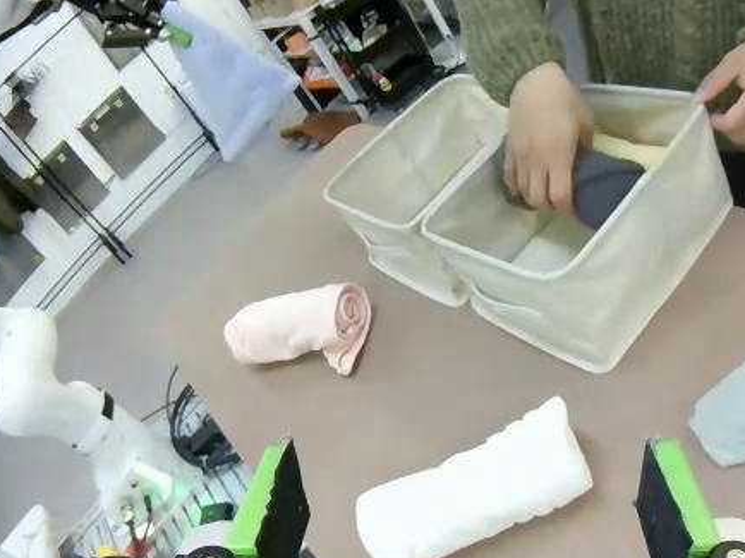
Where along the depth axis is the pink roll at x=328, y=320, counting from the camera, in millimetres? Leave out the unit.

763

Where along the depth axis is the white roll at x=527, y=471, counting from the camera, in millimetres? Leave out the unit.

501

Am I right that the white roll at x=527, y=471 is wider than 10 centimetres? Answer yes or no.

no

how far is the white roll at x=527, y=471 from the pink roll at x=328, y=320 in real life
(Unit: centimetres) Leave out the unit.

35.9

